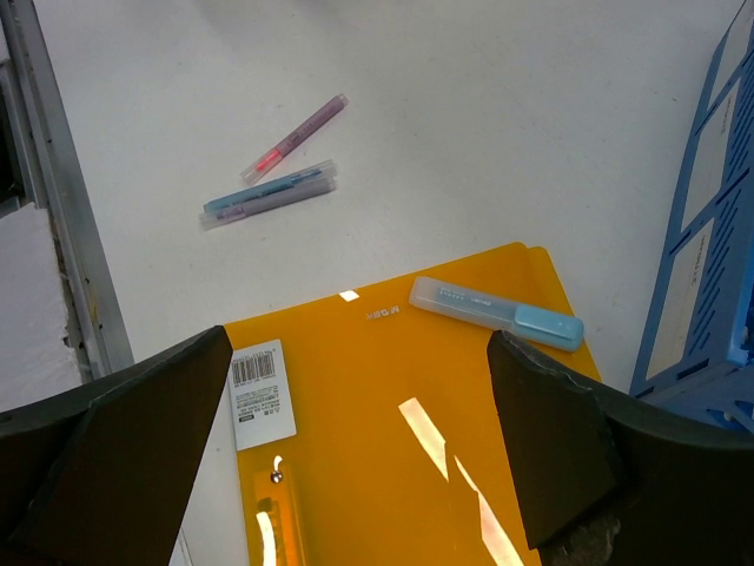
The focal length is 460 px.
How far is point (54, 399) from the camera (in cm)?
9.0
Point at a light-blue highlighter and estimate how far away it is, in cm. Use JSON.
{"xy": [495, 311], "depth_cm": 31.3}
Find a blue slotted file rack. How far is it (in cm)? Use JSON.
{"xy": [707, 236], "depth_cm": 24.7}
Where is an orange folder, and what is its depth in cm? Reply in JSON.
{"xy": [389, 436], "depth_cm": 30.3}
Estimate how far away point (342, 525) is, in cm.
28.5
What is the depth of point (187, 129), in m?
0.45
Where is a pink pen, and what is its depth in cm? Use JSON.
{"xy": [295, 136], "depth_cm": 41.7}
